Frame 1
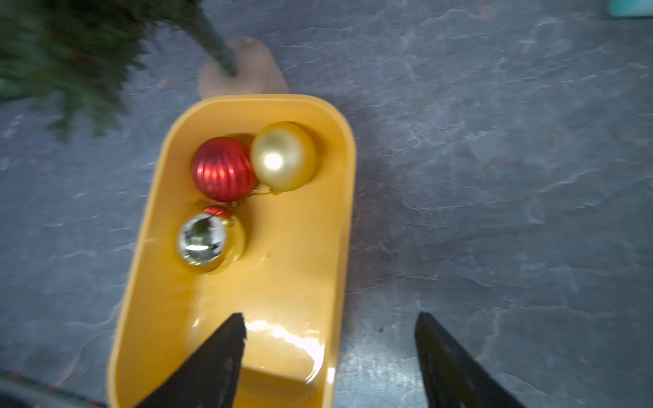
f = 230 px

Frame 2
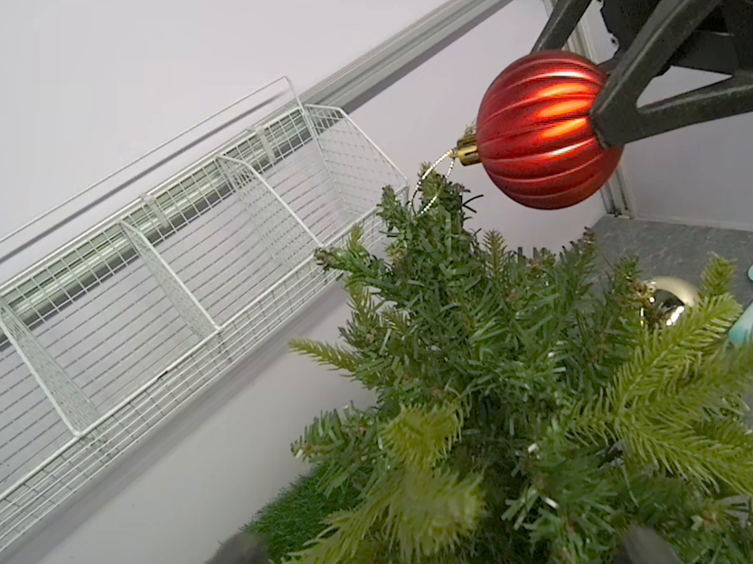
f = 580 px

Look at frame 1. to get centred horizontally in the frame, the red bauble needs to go right.
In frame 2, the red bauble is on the right.
